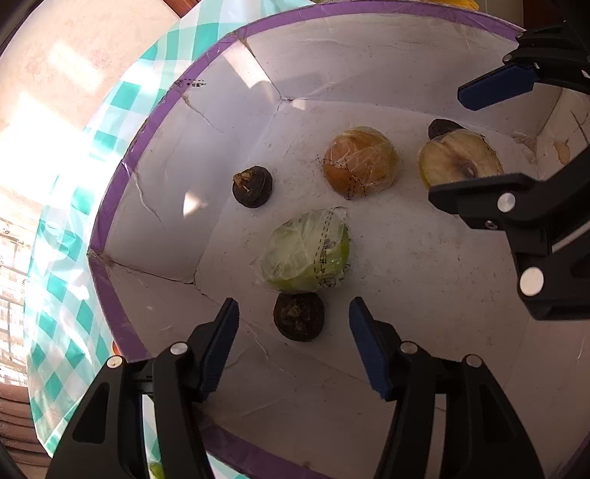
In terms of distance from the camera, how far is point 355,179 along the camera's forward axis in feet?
0.521

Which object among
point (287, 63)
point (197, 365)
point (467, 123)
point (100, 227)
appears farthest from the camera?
point (287, 63)

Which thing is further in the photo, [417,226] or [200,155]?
[200,155]

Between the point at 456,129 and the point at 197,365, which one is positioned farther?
the point at 456,129

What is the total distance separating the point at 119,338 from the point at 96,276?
0.177 feet

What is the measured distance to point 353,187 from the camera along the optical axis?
0.165m

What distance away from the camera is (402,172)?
0.556 ft

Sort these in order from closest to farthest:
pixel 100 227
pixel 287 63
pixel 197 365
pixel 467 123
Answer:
pixel 197 365 < pixel 100 227 < pixel 467 123 < pixel 287 63

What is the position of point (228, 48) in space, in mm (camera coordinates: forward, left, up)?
(164, 64, 185)

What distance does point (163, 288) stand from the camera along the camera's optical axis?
161 mm

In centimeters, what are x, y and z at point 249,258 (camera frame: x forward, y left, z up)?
(20.0, 4.0, -1.6)

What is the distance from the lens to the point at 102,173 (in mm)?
333

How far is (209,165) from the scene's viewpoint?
8.15 inches

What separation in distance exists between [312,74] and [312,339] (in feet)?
0.785

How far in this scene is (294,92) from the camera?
23.1cm

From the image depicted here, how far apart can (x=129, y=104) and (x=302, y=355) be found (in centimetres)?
50.3

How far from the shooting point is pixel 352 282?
0.160m

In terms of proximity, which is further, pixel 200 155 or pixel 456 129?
pixel 200 155

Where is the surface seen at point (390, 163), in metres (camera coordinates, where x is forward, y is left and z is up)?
(0.154, -0.069, 0.055)

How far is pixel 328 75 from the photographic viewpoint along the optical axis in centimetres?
18.9

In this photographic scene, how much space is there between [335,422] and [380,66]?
0.832ft

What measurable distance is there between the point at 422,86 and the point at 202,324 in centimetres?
23.7

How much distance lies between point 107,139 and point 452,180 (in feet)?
1.741
